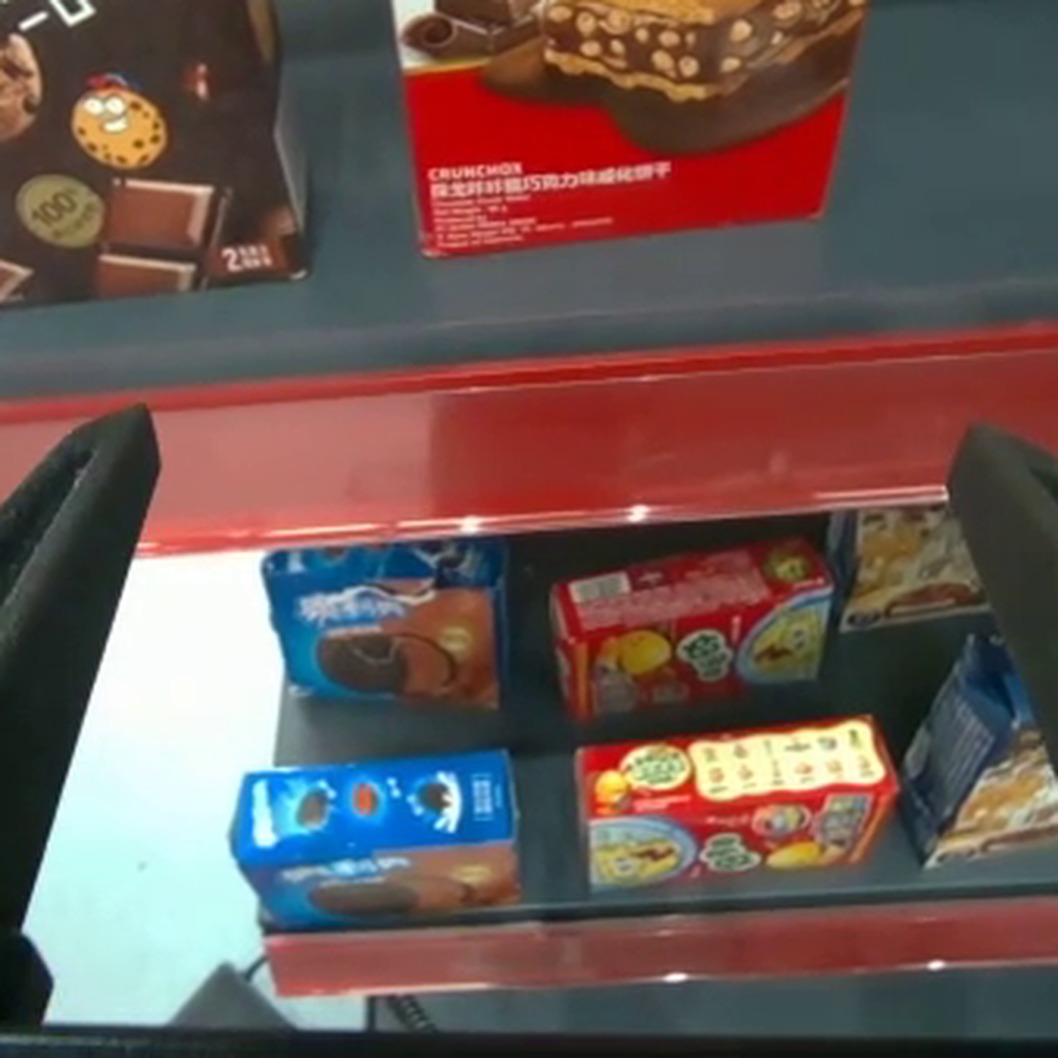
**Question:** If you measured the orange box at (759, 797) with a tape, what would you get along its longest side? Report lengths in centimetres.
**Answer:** 14.2 centimetres

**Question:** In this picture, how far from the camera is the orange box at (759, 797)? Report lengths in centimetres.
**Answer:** 46.5 centimetres

